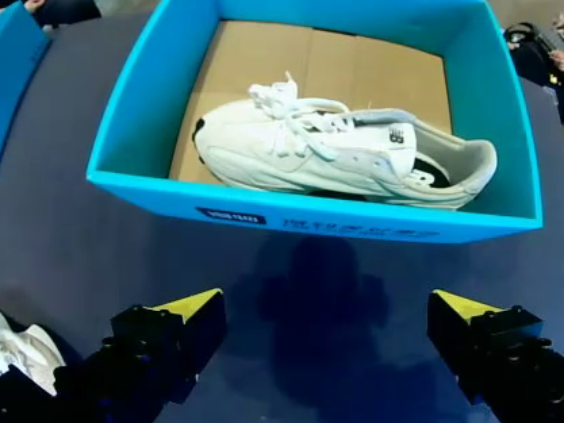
what depth is the point at [318, 346] at
Answer in centimetres. Answer: 28.8cm
depth from camera for the point at [405, 384]
Answer in centimetres. Answer: 27.6cm
Is the point at [371, 368] farther from the camera than the point at [333, 227], or is it the other way around? Answer: the point at [371, 368]
I want to know how far the point at [486, 7] is from the camera. Answer in centimetres. Answer: 21.8cm
Could you tell me how far apart the point at [486, 7] and the point at [333, 227] really are? Answer in centimetres. Answer: 34.0cm
The point at [329, 361] — depth? Answer in centimetres. Answer: 28.4cm
